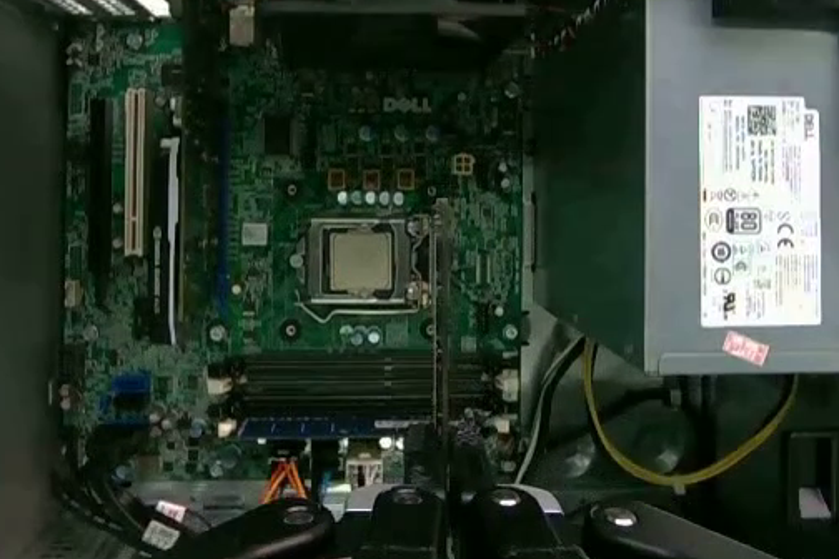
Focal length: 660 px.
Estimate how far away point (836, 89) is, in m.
0.224
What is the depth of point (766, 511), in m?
0.306
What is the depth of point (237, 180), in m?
0.354
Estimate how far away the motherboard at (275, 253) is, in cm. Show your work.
Actual size ~ 24.3 cm
Endpoints: (65, 248), (521, 259)
Size in the image = sqrt((521 - 65)**2 + (259 - 248)**2) = 456 px
Depth = focal length * actual size / size in the image = 660 * 24.3 / 456 = 35.2 cm
